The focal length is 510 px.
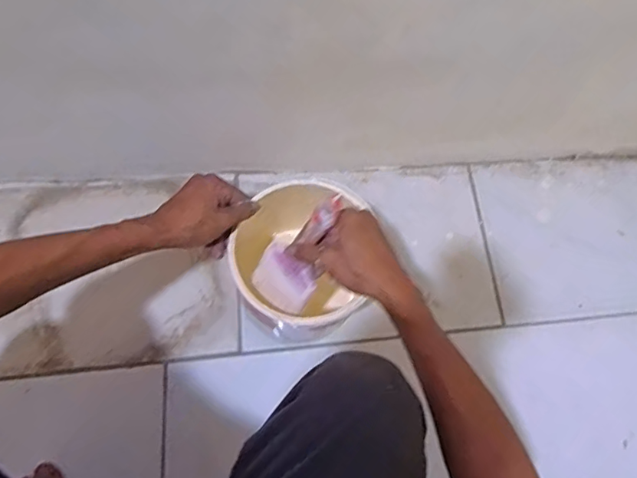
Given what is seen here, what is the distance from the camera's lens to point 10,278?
0.444 meters

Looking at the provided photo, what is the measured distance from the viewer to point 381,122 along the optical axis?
0.708 metres

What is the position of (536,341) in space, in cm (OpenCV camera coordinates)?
(32.3, 15.0, 75.0)

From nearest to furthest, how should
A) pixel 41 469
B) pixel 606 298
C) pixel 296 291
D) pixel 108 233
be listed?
pixel 108 233, pixel 296 291, pixel 41 469, pixel 606 298

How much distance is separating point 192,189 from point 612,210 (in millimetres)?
674

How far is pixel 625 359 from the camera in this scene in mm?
729

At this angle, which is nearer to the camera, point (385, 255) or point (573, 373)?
point (385, 255)

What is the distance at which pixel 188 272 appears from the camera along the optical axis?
78.3 cm

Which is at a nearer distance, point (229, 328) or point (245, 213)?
point (245, 213)

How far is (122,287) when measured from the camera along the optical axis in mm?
773

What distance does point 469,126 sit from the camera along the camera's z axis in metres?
0.736

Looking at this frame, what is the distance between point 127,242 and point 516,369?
55.9 cm

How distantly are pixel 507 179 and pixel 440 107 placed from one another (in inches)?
8.89

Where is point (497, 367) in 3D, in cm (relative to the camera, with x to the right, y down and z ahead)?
(26.3, 18.6, 75.1)

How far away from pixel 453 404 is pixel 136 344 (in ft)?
1.564

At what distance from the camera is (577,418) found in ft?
2.340

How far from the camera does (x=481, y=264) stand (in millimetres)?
791

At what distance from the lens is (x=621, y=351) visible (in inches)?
28.83

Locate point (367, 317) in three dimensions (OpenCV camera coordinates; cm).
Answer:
(7.4, 11.3, 76.5)

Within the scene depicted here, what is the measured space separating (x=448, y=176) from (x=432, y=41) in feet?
0.999

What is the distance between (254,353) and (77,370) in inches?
9.27

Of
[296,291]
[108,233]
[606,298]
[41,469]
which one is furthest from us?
[606,298]

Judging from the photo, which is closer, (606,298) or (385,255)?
(385,255)
